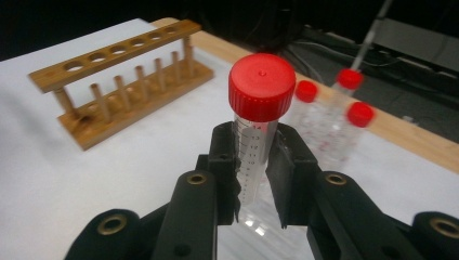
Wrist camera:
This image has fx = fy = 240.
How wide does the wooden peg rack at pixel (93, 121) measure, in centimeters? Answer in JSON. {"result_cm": 10.6}
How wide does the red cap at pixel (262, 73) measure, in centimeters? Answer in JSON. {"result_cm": 1.6}
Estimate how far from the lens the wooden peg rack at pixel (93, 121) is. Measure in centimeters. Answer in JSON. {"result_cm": 31.6}
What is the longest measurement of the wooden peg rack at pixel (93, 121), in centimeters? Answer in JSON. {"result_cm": 22.6}
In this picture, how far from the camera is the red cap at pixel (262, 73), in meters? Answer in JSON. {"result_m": 0.060}
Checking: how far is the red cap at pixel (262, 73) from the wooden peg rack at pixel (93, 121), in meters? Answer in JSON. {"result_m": 0.320}
